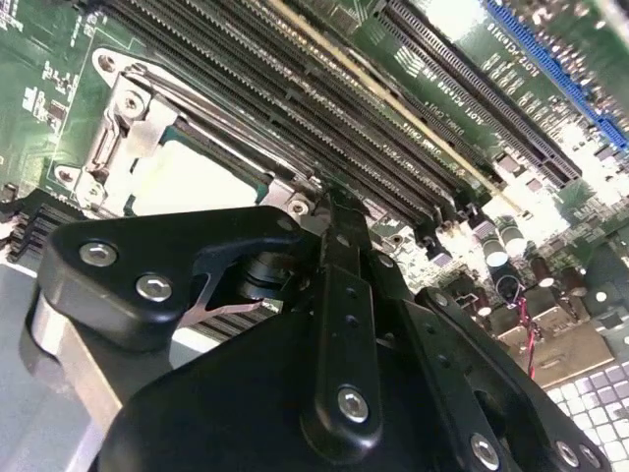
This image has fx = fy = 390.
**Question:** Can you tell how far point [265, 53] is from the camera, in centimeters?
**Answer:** Estimated at 12 cm.

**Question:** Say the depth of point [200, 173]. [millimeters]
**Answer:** Somewhere near 144 mm.

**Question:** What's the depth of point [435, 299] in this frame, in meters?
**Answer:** Around 0.12 m.

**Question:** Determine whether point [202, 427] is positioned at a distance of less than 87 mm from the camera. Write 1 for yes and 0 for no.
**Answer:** 1

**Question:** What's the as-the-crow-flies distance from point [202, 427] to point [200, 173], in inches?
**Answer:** Around 4 in, point to point.

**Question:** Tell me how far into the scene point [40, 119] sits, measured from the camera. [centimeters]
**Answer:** 14 cm, roughly.

